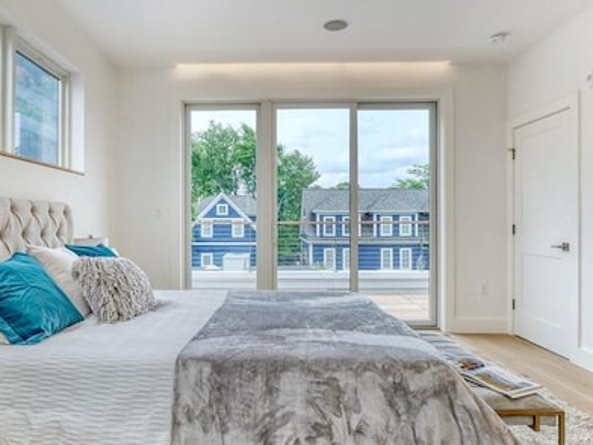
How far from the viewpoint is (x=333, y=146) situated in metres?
4.23

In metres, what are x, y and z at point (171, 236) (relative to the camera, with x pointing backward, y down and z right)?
(-3.94, 0.14, -1.26)

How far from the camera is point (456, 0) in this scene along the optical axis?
297cm

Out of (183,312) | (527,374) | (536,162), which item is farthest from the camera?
(536,162)

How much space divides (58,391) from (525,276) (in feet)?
12.9

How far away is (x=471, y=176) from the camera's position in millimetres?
4159

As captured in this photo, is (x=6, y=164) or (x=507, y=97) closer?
(x=6, y=164)

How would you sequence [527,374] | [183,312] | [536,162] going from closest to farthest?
1. [183,312]
2. [527,374]
3. [536,162]

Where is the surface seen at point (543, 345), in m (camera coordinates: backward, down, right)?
(-3.71, 1.06, 2.09)

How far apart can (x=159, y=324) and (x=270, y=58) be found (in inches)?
113

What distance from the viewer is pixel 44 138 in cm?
282

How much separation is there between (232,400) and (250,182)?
3.07 meters

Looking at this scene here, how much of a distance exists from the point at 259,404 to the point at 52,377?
2.22ft

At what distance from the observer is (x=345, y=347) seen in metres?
1.41

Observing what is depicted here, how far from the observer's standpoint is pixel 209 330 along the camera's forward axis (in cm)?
163

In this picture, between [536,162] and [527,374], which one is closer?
[527,374]

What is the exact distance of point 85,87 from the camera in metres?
3.17

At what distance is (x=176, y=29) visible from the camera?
315 cm

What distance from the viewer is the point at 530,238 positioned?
154 inches

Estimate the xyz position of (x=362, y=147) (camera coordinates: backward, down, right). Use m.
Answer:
(-4.27, -0.77, 0.65)

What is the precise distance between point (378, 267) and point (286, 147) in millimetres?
1562

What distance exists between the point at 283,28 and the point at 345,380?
2.81m

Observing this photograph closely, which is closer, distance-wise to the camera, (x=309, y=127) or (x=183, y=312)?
(x=183, y=312)
